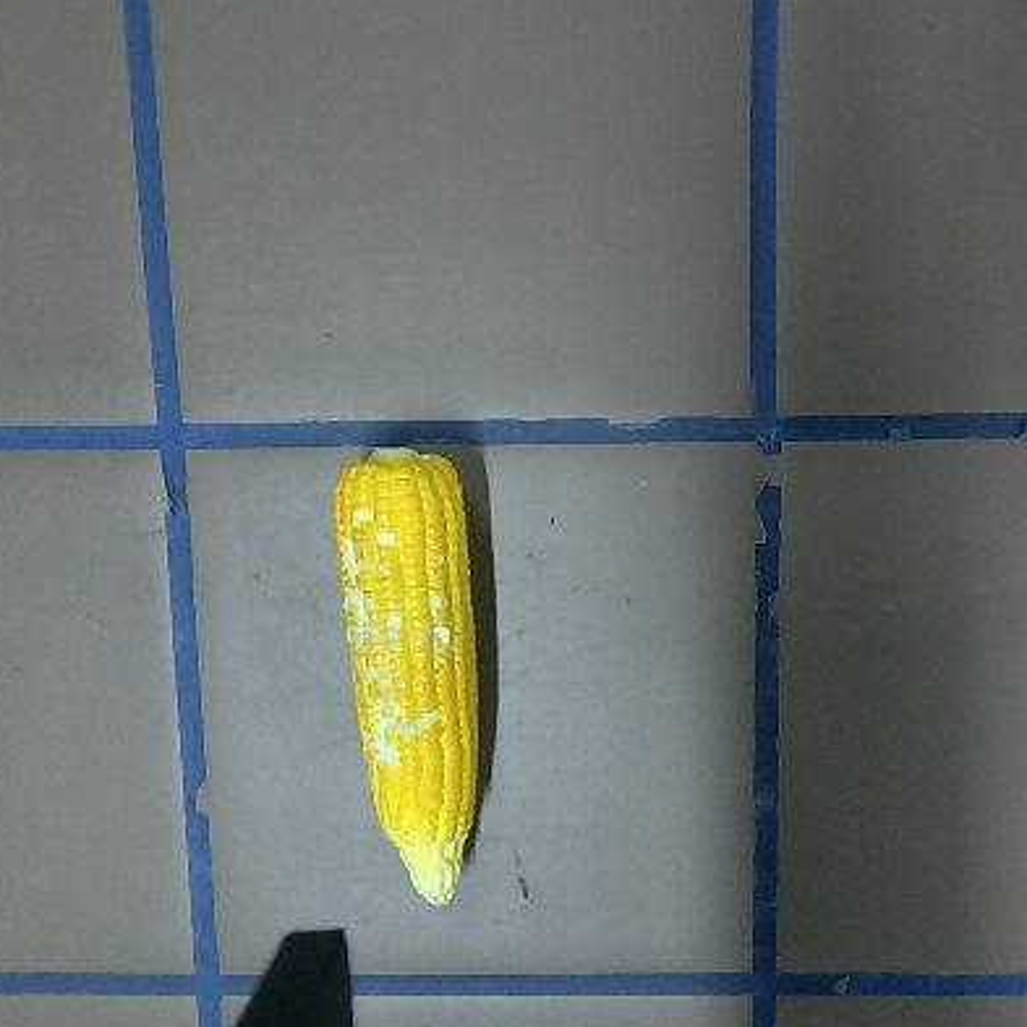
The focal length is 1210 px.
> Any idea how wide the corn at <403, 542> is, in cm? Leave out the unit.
4.5
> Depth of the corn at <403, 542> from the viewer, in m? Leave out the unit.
0.439
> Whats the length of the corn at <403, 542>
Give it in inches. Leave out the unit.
7.1
